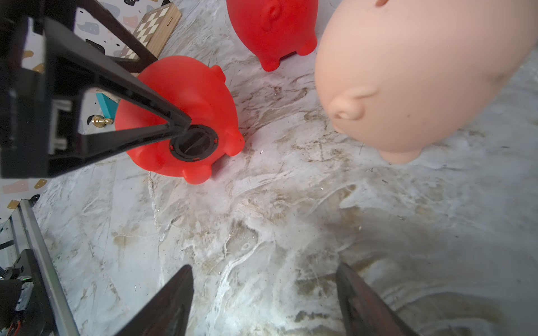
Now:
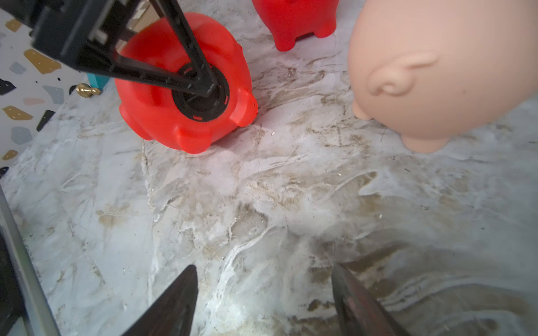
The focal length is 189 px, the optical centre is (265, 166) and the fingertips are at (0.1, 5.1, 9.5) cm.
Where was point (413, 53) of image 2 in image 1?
[357, 85]
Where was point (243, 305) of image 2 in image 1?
[238, 317]
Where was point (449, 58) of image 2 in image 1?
[388, 89]
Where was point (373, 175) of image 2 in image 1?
[352, 188]
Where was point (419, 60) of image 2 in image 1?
[362, 92]
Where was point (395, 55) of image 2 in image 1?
[345, 86]
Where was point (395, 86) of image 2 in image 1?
[348, 113]
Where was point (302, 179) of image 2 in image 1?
[288, 194]
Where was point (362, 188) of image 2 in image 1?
[342, 201]
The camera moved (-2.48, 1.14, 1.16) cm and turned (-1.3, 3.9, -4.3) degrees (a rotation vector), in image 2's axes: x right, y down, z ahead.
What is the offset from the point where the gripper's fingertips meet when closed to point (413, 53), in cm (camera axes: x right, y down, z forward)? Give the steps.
Same point in image 1: (357, 85)
Lens distortion: small
Corrected for the turn = (357, 85) rotated by (1.3, -3.9, 4.3) degrees = (348, 89)
Shift in x = 348 − 413 = -65 px
Pixels from centre = 348 − 265 = 83 px
Depth = (focal length × move right − pixels from centre × move ahead) ÷ shift = (189 × (-2.48) − 83 × 1.16) ÷ (-65) = (-468.72 − 96.28) ÷ (-65) = -565 ÷ (-65) = 8.7 cm
Right of the camera ≈ 6.8 cm
Down from the camera ≈ -4.9 cm
Offset = (right, down, depth) − fingertips = (6.8, -4.9, 8.7) − (0.1, 5.1, 9.5) = (6.7, -10.0, -0.8) cm
If I closed now, would that point be between the fingertips? no
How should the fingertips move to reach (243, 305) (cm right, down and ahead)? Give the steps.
Same point in image 1: (238, 317)
Lens distortion: small
Corrected for the turn = (238, 317) rotated by (1.3, -3.9, 4.3) degrees = (214, 309)
Shift in x = 214 − 243 = -29 px
Pixels from centre = 214 − 265 = -51 px
Depth = (focal length × move right − pixels from centre × move ahead) ÷ shift = (189 × (-2.48) − (-51) × 1.16) ÷ (-29) = (-468.72 − (-59.16)) ÷ (-29) = -409.56 ÷ (-29) = 14.1 cm
Right of the camera ≈ -1.6 cm
Down from the camera ≈ 9.7 cm
Offset = (right, down, depth) − fingertips = (-1.6, 9.7, 14.1) − (0.1, 5.1, 9.5) = (-1.7, 4.6, 4.6) cm
If I closed now, would that point be between the fingertips? no
